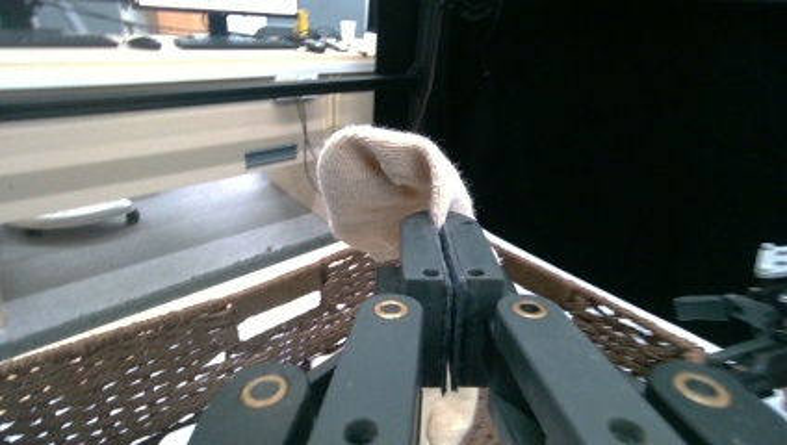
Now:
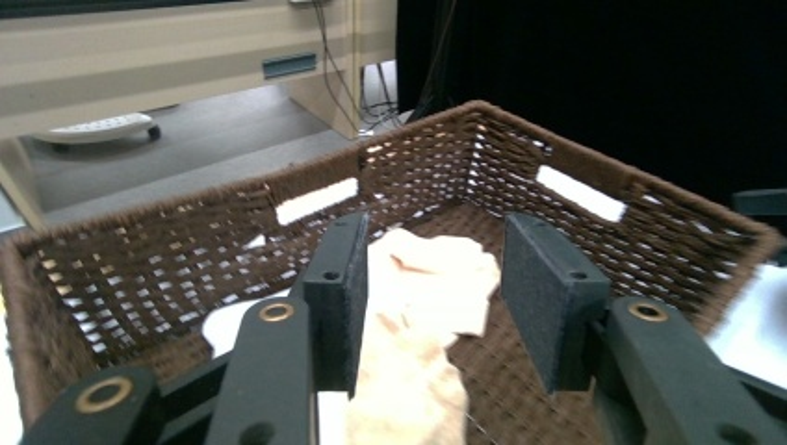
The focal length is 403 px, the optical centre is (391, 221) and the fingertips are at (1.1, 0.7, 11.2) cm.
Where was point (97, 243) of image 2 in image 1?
[49, 375]
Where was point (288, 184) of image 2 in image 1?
[250, 302]
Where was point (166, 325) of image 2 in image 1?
out of view
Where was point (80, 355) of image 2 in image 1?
out of view
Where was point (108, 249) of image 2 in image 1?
[60, 380]
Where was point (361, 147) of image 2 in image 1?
[322, 264]
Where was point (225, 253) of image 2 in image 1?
[184, 373]
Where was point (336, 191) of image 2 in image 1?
[299, 305]
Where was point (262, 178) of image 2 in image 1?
[224, 299]
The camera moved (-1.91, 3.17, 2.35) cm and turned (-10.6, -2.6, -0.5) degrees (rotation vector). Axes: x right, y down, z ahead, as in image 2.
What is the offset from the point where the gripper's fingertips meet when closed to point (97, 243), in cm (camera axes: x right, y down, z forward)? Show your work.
In image 1: (49, 375)
Lens distortion: small
Without the rotation = (49, 375) rotated by (10.6, 2.6, 0.5) degrees = (94, 288)
Disparity in y = 288 - 243 = 45 px
Pixels from centre = 288 - 221 = 67 px
Depth = (focal length * move down - pixels from centre * move ahead) / disparity = (403 * 3.17 - 67 * 2.35) / 45 = (1277.51 - 157.45) / 45 = 1120.06 / 45 = 24.9 cm
Right of the camera: about -18.4 cm
Down from the camera: about 1.4 cm
Offset = (right, down, depth) - fingertips = (-18.4, 1.4, 24.9) - (1.1, 0.7, 11.2) = (-19.5, 0.7, 13.7) cm
Would the fingertips close on that exact spot? no
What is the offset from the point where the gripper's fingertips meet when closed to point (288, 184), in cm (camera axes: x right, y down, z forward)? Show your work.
In image 1: (250, 302)
Lens distortion: small
Without the rotation = (250, 302) rotated by (10.6, 2.6, 0.5) degrees = (272, 225)
Disparity in y = 225 - 184 = 41 px
Pixels from centre = 225 - 221 = 4 px
Depth = (focal length * move down - pixels from centre * move ahead) / disparity = (403 * 3.17 - 4 * 2.35) / 41 = (1277.51 - 9.4) / 41 = 1268.11 / 41 = 30.9 cm
Right of the camera = (x - centre x) * depth / focal length = (288 - 391) * 30.9 / 403 = -7.9 cm
Down from the camera = (y - centre y) * depth / focal length = (184 - 221) * 30.9 / 403 = -2.8 cm
Offset = (right, down, depth) - fingertips = (-7.9, -2.8, 30.9) - (1.1, 0.7, 11.2) = (-9.0, -3.5, 19.7) cm
Would the fingertips close on that exact spot? no
